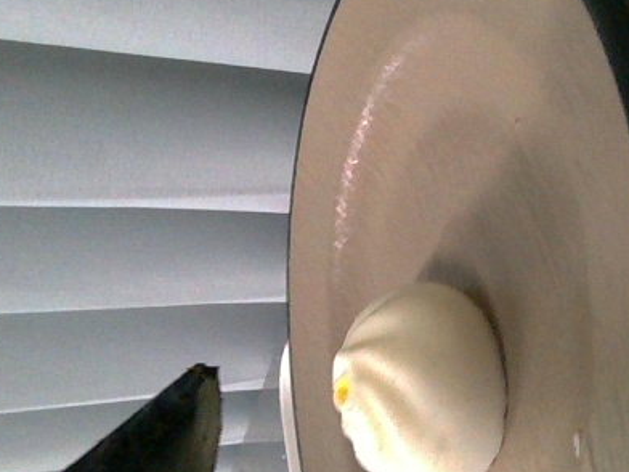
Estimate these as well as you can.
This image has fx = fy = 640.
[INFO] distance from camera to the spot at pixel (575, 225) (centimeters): 12.8
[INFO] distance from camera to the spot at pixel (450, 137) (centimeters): 18.4
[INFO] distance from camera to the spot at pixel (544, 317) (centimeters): 14.4
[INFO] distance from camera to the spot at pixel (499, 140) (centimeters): 15.9
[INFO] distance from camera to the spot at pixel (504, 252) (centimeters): 16.1
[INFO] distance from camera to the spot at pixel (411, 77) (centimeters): 19.5
